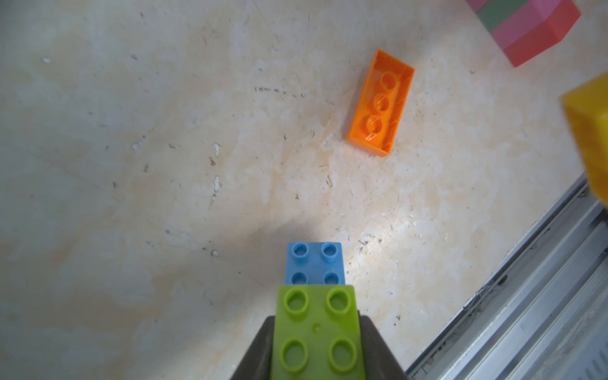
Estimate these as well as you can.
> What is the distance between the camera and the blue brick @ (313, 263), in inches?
Close to 4.2 in.
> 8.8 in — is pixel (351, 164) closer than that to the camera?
yes
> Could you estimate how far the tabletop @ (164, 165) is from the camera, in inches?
The camera is 5.2 in from the tabletop @ (164, 165).
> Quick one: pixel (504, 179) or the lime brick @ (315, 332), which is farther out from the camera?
Pixel (504, 179).
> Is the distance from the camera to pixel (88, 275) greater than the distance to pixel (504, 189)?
no
